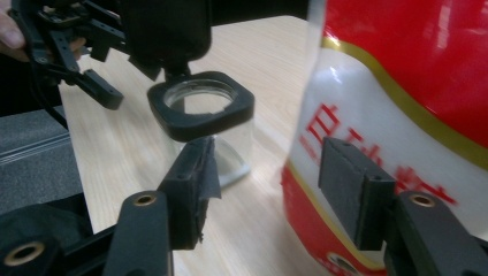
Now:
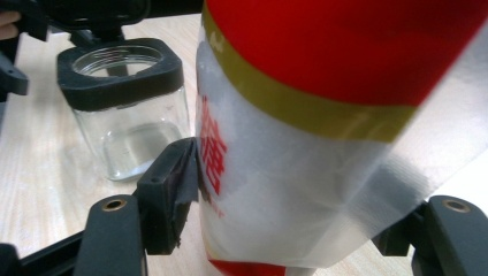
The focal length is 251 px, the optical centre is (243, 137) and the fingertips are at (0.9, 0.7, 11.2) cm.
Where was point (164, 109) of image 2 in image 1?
[236, 135]
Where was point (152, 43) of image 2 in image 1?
[218, 76]
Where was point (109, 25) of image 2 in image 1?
[177, 62]
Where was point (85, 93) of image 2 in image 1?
[191, 129]
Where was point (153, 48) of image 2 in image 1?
[221, 82]
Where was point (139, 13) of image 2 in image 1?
[203, 50]
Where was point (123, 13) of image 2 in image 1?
[189, 51]
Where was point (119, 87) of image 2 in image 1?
[214, 122]
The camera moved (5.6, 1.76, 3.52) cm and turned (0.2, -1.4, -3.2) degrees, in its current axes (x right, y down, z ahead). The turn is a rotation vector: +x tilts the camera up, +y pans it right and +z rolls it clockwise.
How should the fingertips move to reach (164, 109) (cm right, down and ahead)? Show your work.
In image 1: (236, 135)
Lens distortion: small
With the camera's turn undone = (236, 135) rotated by (-0.2, 1.4, 3.2) degrees = (242, 136)
Parallax in x = 242 - 164 = 78 px
Pixels from centre = 242 - 243 = -1 px
Depth = (focal length · move right - pixels from centre · move ahead) / parallax = (251 · 5.6 - (-1) · 3.52) / 78 = (1405.6 - (-3.52)) / 78 = 1409.12 / 78 = 18.1 cm
Right of the camera = (x - centre x) · depth / focal length = (164 - 243) · 18.1 / 251 = -5.7 cm
Down from the camera = (y - centre y) · depth / focal length = (109 - 137) · 18.1 / 251 = -2.0 cm
Offset = (right, down, depth) - fingertips = (-5.7, -2.0, 18.1) - (0.9, 0.7, 11.2) = (-6.6, -2.7, 6.9) cm
Between the fingers? no
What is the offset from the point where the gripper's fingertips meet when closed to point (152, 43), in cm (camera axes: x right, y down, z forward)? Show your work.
In image 1: (218, 76)
Lens distortion: small
With the camera's turn undone = (218, 76) rotated by (-0.2, 1.4, 3.2) degrees = (228, 76)
Parallax in x = 228 - 152 = 76 px
Pixels from centre = 228 - 243 = -15 px
Depth = (focal length · move right - pixels from centre · move ahead) / parallax = (251 · 5.6 - (-15) · 3.52) / 76 = (1405.6 - (-52.8)) / 76 = 1458.4 / 76 = 19.2 cm
Right of the camera = (x - centre x) · depth / focal length = (152 - 243) · 19.2 / 251 = -7.0 cm
Down from the camera = (y - centre y) · depth / focal length = (43 - 137) · 19.2 / 251 = -7.2 cm
Offset = (right, down, depth) - fingertips = (-7.0, -7.2, 19.2) - (0.9, 0.7, 11.2) = (-7.9, -7.9, 8.0) cm
Between the fingers? no
